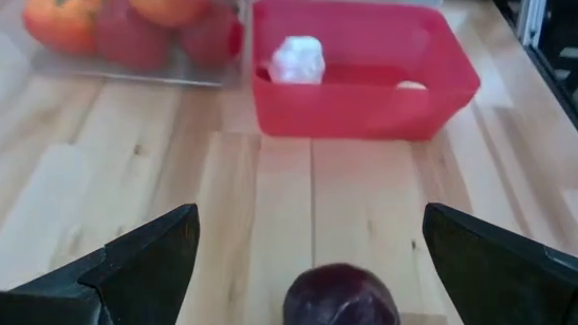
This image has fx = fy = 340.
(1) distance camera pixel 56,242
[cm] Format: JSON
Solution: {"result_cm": 22.9}
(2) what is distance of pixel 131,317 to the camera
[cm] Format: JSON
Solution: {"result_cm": 6.8}
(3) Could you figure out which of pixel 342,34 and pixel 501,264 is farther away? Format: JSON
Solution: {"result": "pixel 342,34"}
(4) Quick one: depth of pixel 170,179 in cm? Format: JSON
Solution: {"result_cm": 26.8}
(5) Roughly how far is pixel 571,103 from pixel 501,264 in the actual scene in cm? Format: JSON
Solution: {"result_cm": 40.9}
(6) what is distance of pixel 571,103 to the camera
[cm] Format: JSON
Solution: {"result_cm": 37.7}
